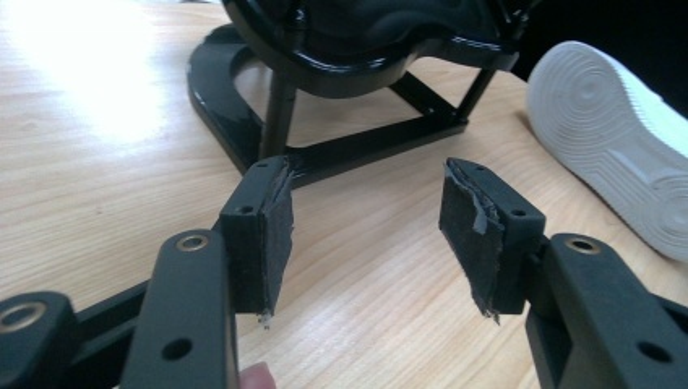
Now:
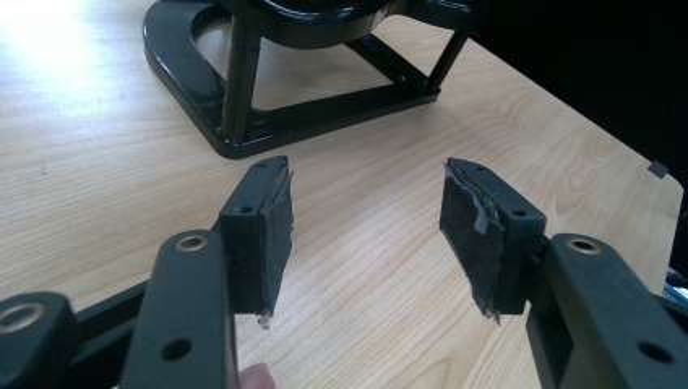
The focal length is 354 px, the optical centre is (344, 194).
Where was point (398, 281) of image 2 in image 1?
[425, 321]
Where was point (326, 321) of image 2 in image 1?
[355, 362]
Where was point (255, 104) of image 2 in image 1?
[290, 143]
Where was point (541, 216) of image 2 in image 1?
on the gripper
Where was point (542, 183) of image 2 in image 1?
[575, 217]
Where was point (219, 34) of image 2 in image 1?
[255, 72]
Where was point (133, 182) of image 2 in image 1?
[176, 220]
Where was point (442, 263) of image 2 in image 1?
[470, 302]
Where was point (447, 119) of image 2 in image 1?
[475, 150]
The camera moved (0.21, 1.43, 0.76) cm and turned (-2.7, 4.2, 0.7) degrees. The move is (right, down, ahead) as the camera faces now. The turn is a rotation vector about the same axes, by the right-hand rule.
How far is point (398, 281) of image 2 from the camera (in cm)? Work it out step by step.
Same point in image 1: (425, 321)
Lens distortion: small
With the camera's turn undone = (425, 321) rotated by (2.7, -4.2, -0.7) degrees = (398, 300)
Disparity in y = 300 - 281 = 19 px
Pixels from centre = 300 - 194 = 106 px
Depth = (focal length * move down - pixels from centre * move ahead) / disparity = (354 * 1.43 - 106 * 0.76) / 19 = (506.22 - 80.56) / 19 = 425.66 / 19 = 22.4 cm
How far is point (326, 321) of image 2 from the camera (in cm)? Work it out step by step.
Same point in image 1: (355, 362)
Lens distortion: small
With the camera's turn undone = (355, 362) rotated by (2.7, -4.2, -0.7) degrees = (331, 342)
Disparity in y = 342 - 321 = 21 px
Pixels from centre = 342 - 194 = 148 px
Depth = (focal length * move down - pixels from centre * move ahead) / disparity = (354 * 1.43 - 148 * 0.76) / 21 = (506.22 - 112.48) / 21 = 393.74 / 21 = 18.7 cm
